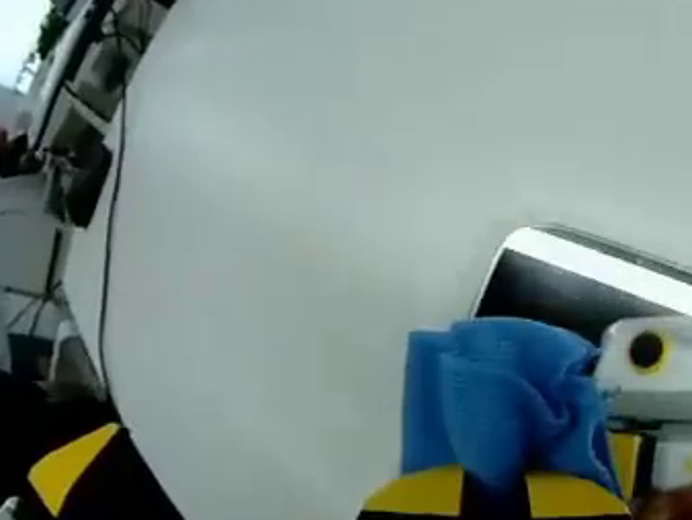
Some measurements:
est. distance the spot at (400, 301) to the spot at (502, 398) (meters): 0.071
depth at the spot at (400, 301) (meters): 0.161
the spot at (226, 123) observed depth (meters): 0.276
estimated depth of the spot at (496, 54) (meters): 0.157
est. distance the spot at (496, 54) to the spot at (553, 134) (meters): 0.049
